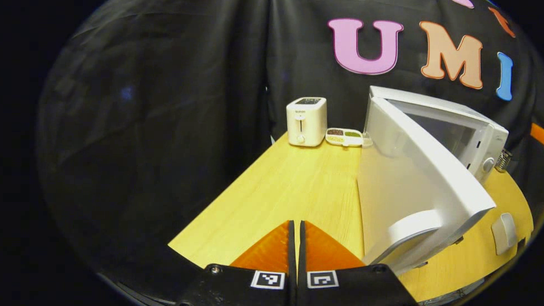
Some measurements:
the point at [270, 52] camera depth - 68.3cm.
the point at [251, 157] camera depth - 81.8cm.
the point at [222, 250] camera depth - 27.7cm.
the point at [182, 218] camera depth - 54.1cm.
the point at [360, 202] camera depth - 35.0cm.
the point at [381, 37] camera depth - 46.7cm.
